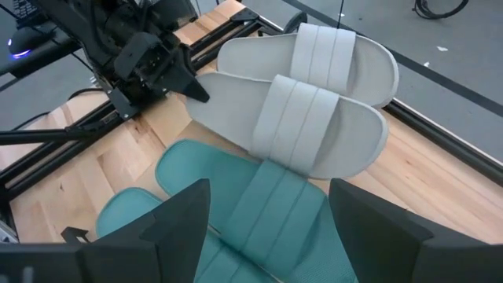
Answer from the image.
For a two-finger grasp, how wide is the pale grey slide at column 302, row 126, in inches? Roughly 3.7 in.
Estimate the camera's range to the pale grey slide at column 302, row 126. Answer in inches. It's 10.9 in away.
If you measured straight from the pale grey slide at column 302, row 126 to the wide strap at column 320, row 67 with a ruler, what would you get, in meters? 0.088 m
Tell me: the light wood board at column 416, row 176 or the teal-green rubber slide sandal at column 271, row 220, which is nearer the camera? The teal-green rubber slide sandal, I think.
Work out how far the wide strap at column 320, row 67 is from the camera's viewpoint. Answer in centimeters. It's 31.4 cm away.
